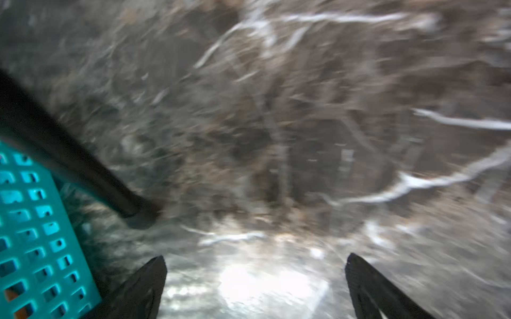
| the teal basket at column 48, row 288 depth from viewpoint | 0.101 m |
| gripper lateral delta to the teal basket | 0.116 m left |
